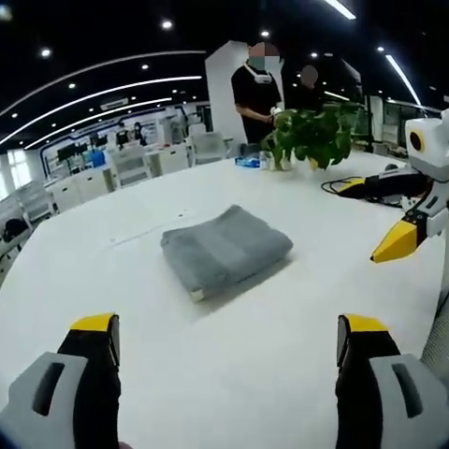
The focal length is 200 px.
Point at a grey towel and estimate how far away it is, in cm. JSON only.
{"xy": [224, 251], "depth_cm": 31.0}
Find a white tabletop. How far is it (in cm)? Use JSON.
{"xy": [224, 374], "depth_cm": 17.3}
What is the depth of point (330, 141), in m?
0.595
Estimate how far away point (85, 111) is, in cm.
369.8
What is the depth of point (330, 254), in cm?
33.7
